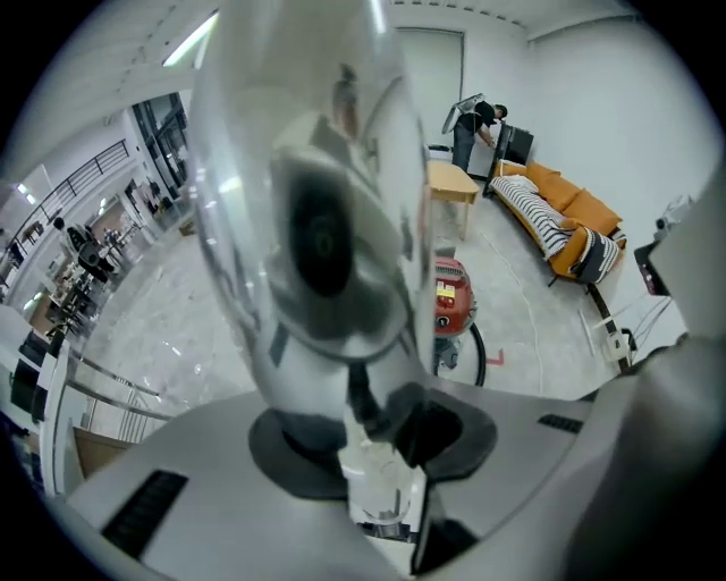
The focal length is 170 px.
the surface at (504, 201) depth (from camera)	1.59 metres
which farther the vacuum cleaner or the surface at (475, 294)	The surface at (475, 294)
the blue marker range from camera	Blue marker not visible
